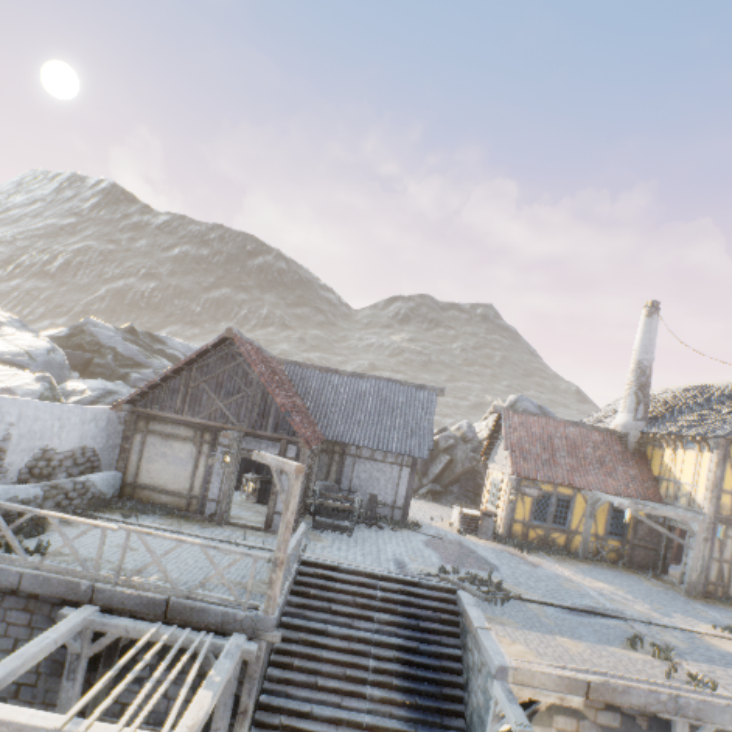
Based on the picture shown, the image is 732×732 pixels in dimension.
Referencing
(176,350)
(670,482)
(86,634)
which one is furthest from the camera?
(176,350)

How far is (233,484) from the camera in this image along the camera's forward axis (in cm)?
1550

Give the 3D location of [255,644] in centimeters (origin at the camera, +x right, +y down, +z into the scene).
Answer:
(-200, 510, 868)

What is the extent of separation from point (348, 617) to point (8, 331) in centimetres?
2364

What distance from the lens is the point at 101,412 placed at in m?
15.0

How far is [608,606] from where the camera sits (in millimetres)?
14188

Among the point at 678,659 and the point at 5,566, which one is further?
the point at 678,659

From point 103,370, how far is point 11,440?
68.2ft

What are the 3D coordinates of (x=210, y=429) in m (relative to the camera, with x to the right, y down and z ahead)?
(-4.93, 2.12, 15.69)

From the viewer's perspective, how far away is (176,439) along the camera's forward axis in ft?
51.4

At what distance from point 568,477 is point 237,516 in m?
13.7

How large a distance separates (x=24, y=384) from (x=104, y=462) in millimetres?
4272

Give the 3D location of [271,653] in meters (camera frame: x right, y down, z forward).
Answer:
(-2.15, 6.59, 10.83)

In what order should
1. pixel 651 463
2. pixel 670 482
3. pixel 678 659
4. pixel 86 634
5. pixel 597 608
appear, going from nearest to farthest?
pixel 86 634 < pixel 678 659 < pixel 597 608 < pixel 670 482 < pixel 651 463

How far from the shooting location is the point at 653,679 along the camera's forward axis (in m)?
9.51

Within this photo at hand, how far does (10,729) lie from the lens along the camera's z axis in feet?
18.8

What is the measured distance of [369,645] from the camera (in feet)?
38.0

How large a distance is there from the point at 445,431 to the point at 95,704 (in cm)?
2553

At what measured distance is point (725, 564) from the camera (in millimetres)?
17772

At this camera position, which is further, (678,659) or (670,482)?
(670,482)

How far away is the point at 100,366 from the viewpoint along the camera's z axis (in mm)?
31231

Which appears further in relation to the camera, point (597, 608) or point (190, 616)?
point (597, 608)

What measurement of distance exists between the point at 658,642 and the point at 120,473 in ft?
51.9
